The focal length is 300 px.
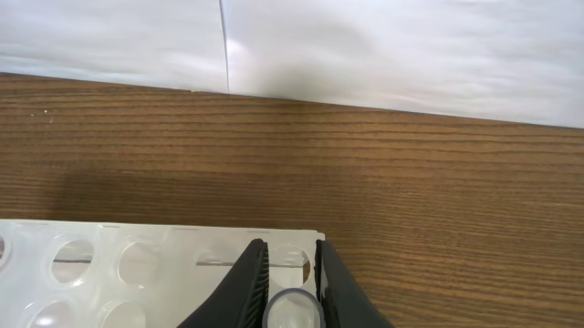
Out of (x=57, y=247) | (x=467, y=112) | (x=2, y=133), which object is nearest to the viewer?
(x=57, y=247)

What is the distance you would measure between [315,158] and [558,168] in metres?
0.234

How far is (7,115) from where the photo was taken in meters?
0.240

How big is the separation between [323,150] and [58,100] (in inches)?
9.04

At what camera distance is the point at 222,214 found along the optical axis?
0.222 metres

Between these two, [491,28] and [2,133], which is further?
[2,133]

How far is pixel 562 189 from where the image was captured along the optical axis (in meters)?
0.268

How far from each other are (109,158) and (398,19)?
0.240 metres

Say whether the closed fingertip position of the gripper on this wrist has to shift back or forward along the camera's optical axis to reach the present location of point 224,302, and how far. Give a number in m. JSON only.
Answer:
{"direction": "back", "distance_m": 0.032}

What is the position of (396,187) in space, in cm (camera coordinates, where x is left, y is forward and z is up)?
(-8.8, 25.0, -1.7)

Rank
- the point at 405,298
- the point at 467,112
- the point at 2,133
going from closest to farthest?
the point at 405,298 < the point at 2,133 < the point at 467,112

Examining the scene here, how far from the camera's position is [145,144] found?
24.0 cm

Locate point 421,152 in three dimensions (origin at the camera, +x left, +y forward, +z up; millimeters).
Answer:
(-117, 269, 13)

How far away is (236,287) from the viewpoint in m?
0.071

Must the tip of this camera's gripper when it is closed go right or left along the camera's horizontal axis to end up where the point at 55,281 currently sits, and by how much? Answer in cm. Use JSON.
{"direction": "left", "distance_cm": 8.7}

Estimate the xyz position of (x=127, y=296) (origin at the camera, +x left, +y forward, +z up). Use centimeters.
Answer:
(6.0, 10.7, -4.7)

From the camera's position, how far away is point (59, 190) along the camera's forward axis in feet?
0.712

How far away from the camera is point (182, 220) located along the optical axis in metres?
0.217

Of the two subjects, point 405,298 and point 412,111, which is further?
point 412,111

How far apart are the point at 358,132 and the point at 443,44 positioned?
95 millimetres

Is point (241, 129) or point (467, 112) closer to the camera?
point (241, 129)

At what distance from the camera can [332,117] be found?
275 mm

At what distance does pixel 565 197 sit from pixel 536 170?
3.1 cm

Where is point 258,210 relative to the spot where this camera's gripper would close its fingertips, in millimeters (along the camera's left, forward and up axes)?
(26, 130, -4)

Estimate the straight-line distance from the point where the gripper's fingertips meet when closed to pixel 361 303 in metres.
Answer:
0.036

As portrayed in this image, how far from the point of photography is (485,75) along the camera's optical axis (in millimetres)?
251

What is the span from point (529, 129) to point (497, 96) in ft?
0.205
